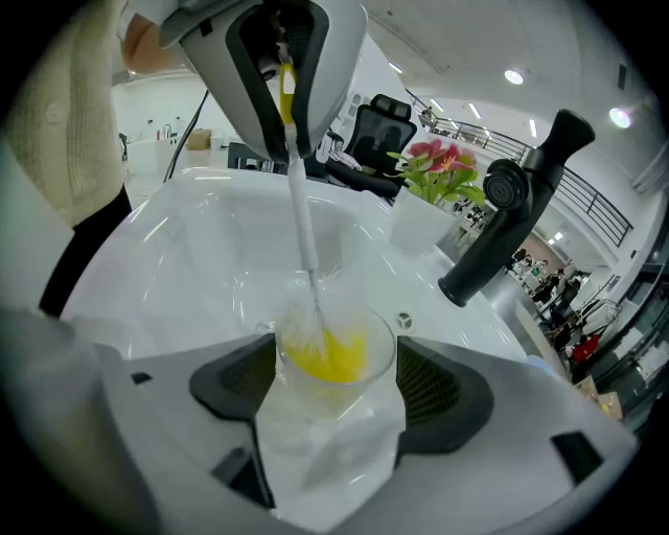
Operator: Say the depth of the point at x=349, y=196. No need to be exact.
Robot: around 31 centimeters
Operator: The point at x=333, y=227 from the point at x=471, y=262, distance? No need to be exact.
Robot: around 20 centimeters
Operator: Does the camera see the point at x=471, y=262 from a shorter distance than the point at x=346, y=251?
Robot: yes
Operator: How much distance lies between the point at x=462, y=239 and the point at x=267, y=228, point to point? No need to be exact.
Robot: around 332 centimeters
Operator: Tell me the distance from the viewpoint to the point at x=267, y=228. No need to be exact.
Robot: around 21 centimeters
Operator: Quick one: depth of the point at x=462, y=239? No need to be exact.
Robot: around 243 centimeters
